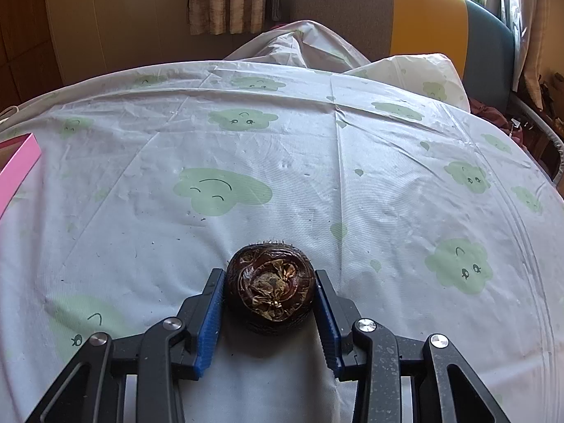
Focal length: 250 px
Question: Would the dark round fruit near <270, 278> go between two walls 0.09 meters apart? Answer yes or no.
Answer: Yes

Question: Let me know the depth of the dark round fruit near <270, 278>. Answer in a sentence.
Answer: The dark round fruit near <270, 278> sits about 0.104 meters away.

